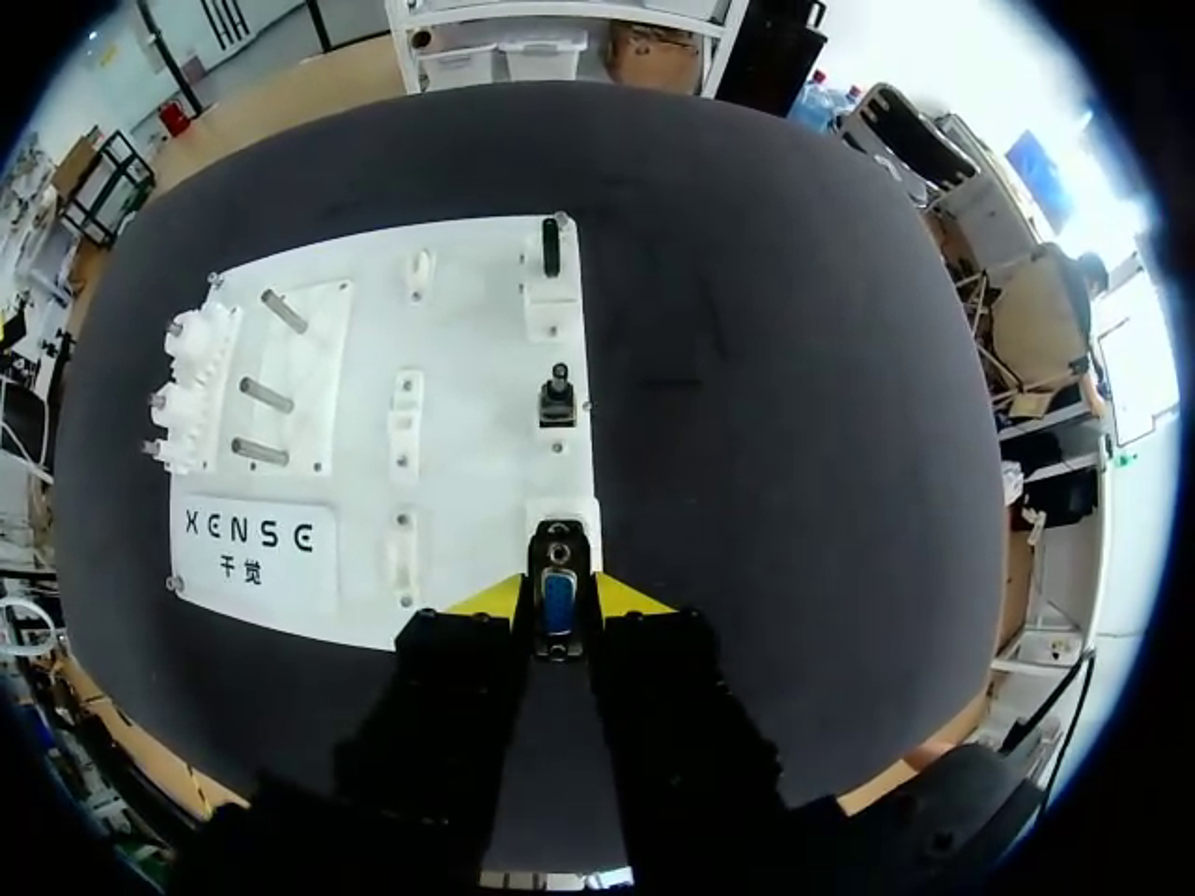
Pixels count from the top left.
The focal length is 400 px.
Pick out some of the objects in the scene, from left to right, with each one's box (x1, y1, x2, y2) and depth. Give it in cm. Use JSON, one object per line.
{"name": "white plastic board", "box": [170, 217, 601, 650], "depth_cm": 19.1}
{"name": "metal peg", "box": [232, 437, 289, 467], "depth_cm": 14.0}
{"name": "metal peg", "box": [239, 377, 295, 414], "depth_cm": 14.2}
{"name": "metal peg", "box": [261, 289, 308, 334], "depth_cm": 15.3}
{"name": "black toggle switch", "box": [540, 364, 577, 427], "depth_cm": 16.4}

